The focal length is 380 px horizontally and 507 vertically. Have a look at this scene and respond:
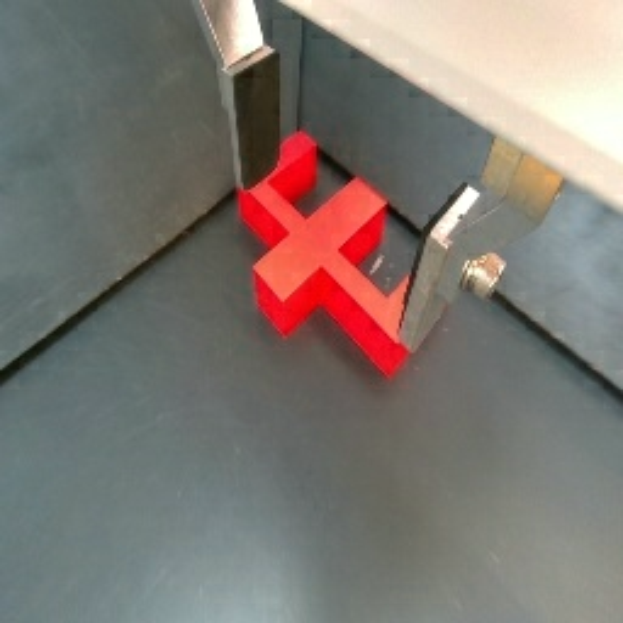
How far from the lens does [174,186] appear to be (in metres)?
0.286

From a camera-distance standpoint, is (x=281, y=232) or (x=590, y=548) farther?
(x=281, y=232)

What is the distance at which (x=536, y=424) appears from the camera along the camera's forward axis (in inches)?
9.00

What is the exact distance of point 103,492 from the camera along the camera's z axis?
210mm

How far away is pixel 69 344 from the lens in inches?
10.00

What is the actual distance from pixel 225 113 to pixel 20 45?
0.433 feet

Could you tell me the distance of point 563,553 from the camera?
196 mm

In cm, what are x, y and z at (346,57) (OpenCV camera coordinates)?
(3.6, -16.2, 31.9)

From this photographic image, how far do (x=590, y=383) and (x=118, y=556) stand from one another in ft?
0.951

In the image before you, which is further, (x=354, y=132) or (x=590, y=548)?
(x=354, y=132)

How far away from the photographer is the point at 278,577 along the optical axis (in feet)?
0.627

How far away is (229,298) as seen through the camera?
0.890ft

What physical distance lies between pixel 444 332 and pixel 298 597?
0.509 feet

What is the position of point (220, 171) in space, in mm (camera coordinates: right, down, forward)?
(-67, -86, 305)

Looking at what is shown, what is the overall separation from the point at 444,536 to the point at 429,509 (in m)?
0.012

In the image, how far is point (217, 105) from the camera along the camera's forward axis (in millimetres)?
301

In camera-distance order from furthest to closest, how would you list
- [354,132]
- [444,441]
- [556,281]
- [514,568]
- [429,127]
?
1. [354,132]
2. [429,127]
3. [556,281]
4. [444,441]
5. [514,568]

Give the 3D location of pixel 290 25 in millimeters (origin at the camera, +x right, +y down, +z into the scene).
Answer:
(-12, -191, 334)

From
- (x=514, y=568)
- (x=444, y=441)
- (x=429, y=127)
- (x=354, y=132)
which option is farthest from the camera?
(x=354, y=132)

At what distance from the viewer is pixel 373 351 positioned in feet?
0.798

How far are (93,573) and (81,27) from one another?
24.9 cm

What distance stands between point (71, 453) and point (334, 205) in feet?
0.670

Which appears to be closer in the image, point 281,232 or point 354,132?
point 281,232
